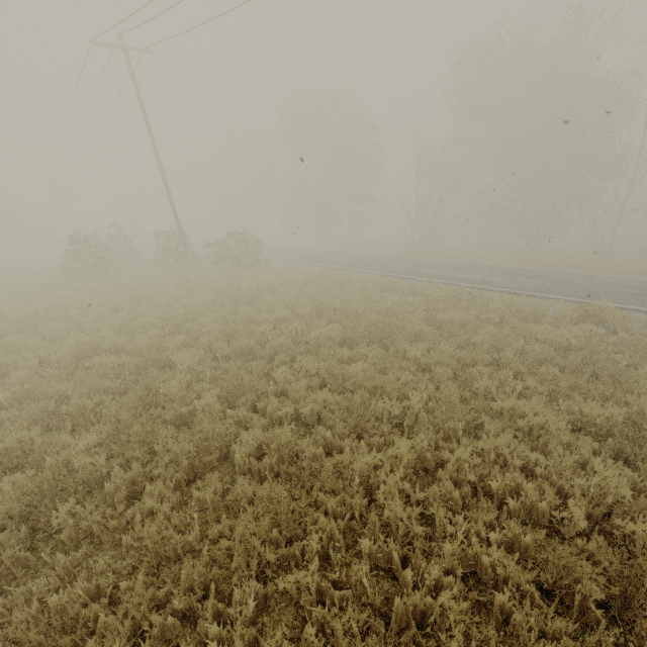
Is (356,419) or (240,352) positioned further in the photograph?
(240,352)

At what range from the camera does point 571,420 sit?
18.3 feet

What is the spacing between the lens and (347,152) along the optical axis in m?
32.5

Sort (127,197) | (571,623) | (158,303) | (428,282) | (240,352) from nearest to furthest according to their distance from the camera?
(571,623)
(240,352)
(158,303)
(428,282)
(127,197)

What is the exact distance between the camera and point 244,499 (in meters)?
4.20

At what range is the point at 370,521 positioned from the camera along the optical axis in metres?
3.69

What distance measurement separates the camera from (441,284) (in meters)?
16.0

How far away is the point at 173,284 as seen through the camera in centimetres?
1614

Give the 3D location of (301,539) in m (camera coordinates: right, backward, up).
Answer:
(-0.26, -3.88, -2.59)

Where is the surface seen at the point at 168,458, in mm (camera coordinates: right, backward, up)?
(-2157, -4496, -1876)

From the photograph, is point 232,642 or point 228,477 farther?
point 228,477

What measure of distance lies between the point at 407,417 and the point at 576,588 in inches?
120

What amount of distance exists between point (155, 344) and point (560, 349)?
1069 cm

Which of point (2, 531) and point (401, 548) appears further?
point (2, 531)

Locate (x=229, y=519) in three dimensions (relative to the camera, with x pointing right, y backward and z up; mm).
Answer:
(-1208, -4180, -2527)

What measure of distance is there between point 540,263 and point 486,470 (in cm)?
2173

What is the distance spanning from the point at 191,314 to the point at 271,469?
787cm

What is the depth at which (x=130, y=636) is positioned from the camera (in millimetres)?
2963

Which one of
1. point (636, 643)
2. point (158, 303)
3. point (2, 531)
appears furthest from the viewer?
point (158, 303)

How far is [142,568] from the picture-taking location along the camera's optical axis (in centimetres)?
340

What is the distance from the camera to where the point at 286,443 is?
5.05 m
